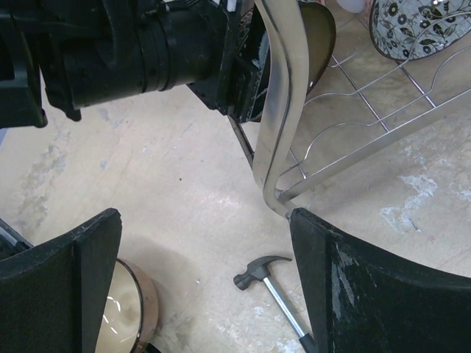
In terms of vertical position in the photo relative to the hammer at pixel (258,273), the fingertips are further up.
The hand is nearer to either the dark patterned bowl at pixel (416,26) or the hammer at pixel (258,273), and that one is the hammer.
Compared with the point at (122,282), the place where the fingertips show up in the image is higher.
